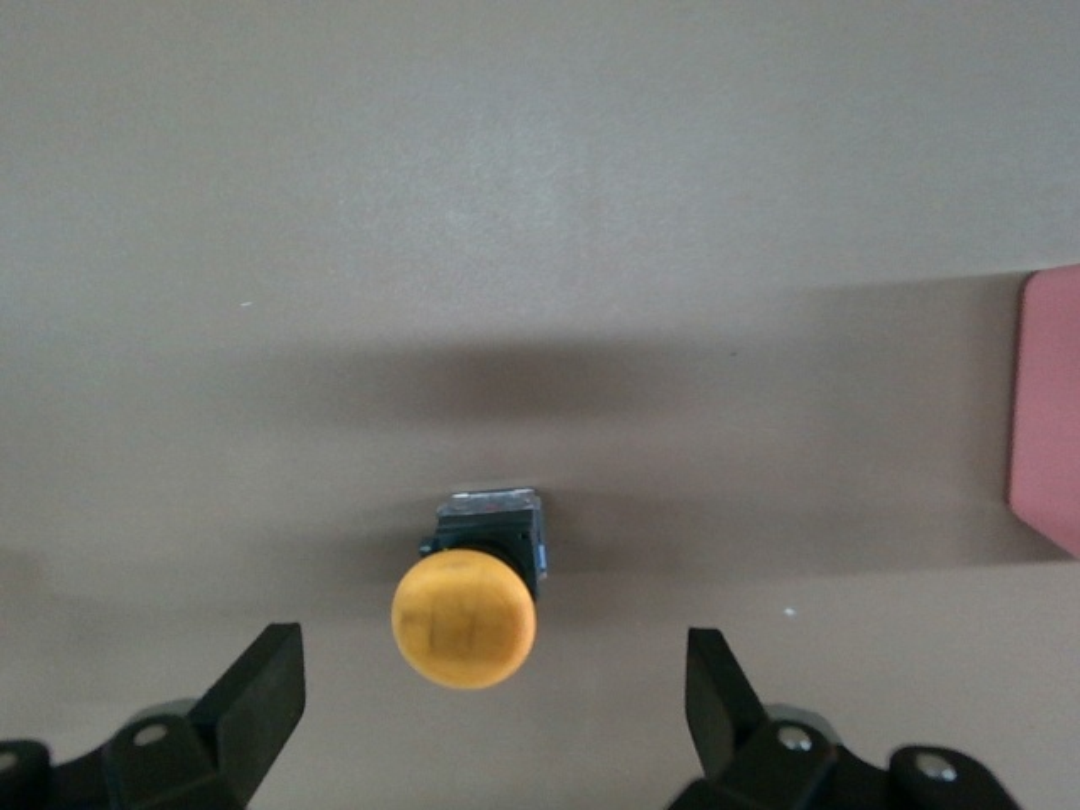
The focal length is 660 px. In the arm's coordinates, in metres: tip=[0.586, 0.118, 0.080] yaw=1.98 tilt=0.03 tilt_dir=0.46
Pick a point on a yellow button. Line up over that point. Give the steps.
Yellow button: pixel (464, 618)
Spot straight below the gripper: (502, 635)
Offset right in the image: about -0.009 m
Offset up in the image: about 0.005 m
Image right, in the arm's axes = (cos(yaw), sin(yaw)) = (cos(1.98), sin(1.98)) = (-0.398, 0.917)
Image up, in the arm's axes = (-sin(yaw), cos(yaw)) = (-0.917, -0.398)
Move = offset right * image right + offset up * image up = -0.009 * (-0.398, 0.917) + 0.005 * (-0.917, -0.398) = (-0.001, -0.010) m
Target = tip + move = (0.586, 0.118) + (-0.001, -0.010) = (0.585, 0.108) m
Length of the move = sqrt((-0.001)^2 + (-0.010)^2) = 0.010 m
Lined up before moving (within 0.02 m)? 0.010 < 0.02, so yes
